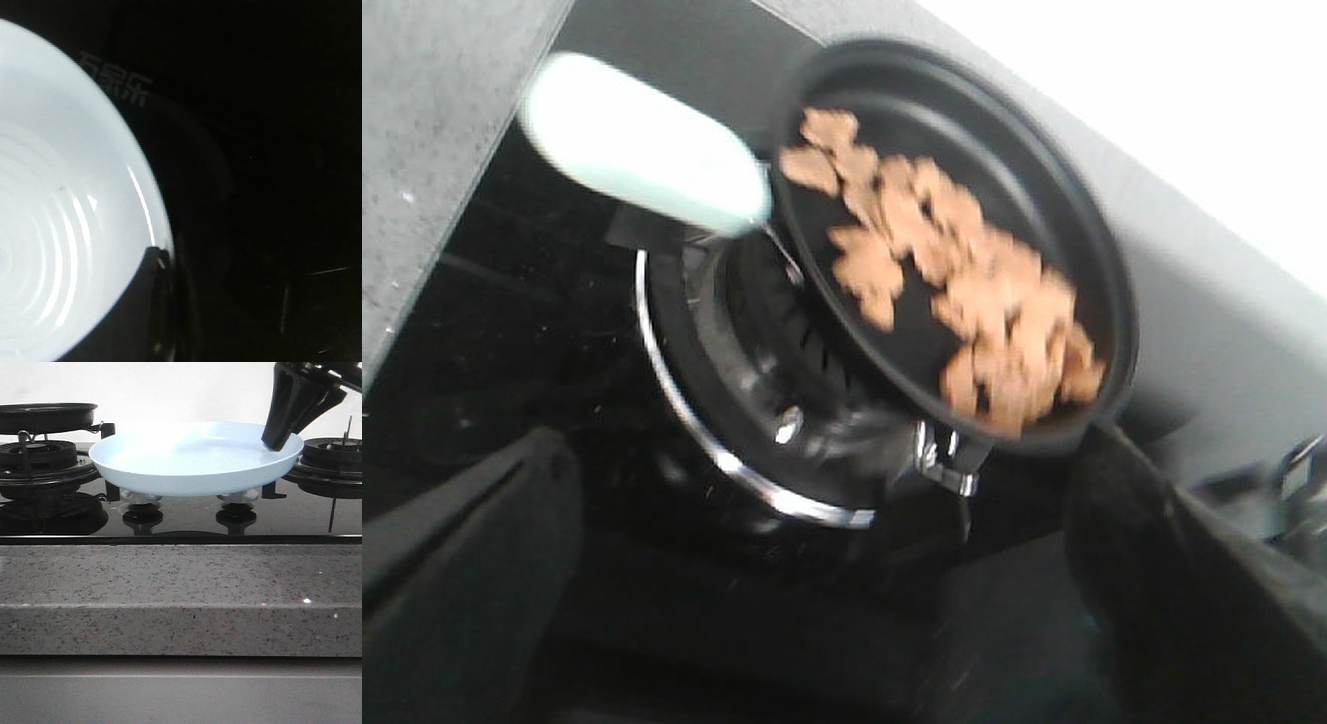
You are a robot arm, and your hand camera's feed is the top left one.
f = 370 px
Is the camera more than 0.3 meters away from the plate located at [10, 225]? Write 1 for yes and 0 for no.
0
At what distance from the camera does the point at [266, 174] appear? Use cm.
~17.4 centimeters
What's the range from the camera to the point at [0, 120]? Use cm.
~14.1 centimeters
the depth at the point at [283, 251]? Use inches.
~6.9 inches
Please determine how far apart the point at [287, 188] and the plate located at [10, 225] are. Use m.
~0.119 meters
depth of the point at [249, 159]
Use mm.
~175 millimeters
